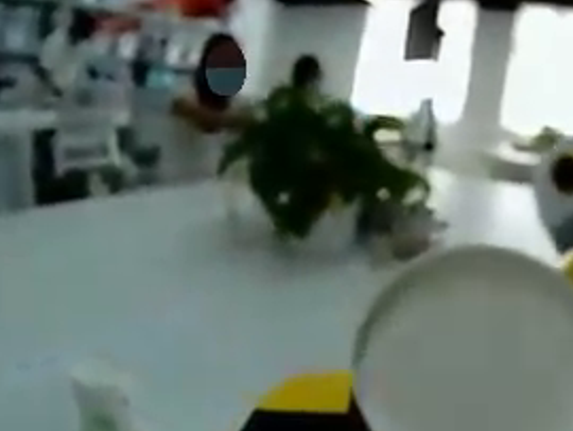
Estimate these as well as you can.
The front-to-back separation from pixel x=217, y=421 back to pixel x=92, y=58 is 3.73 m.
The distance between the lens and pixel x=128, y=251 is 0.82 m.
The scene depth at pixel x=315, y=181 is 0.79 m.
In this photo, of pixel x=130, y=207 and pixel x=122, y=105, the one closer to the camera is pixel x=130, y=207.
The camera is separated from pixel x=482, y=49 by 4.66 m.
